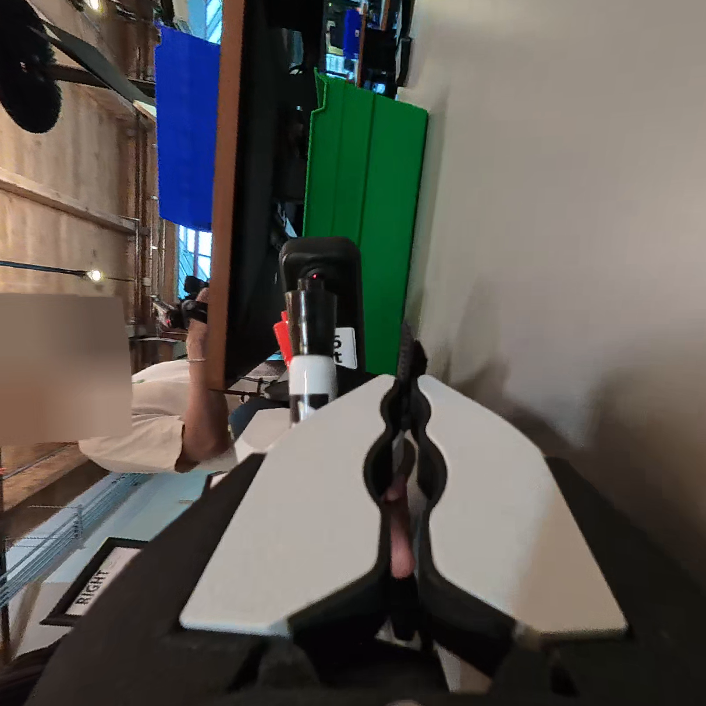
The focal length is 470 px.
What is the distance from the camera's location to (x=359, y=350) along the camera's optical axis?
0.983 ft

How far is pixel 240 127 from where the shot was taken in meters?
0.823

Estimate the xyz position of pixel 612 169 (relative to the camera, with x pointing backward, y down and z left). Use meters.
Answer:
(-0.127, -0.049, -0.072)

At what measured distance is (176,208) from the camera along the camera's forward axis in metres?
0.880

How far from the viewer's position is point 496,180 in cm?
22.9

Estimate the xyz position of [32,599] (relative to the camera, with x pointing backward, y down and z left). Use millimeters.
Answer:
(-3953, 2033, 2561)

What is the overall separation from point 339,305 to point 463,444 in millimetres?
195

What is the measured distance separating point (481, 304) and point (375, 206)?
9.88 inches

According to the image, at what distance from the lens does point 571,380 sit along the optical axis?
132 mm

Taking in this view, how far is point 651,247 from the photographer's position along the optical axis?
10.5cm

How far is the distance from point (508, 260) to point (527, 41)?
0.313ft

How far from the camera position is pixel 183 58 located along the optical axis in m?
0.825

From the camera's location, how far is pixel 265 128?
32.82 inches

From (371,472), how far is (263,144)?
0.837m

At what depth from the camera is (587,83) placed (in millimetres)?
148

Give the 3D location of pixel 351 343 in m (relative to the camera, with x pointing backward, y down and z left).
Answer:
(-0.295, -0.004, -0.003)
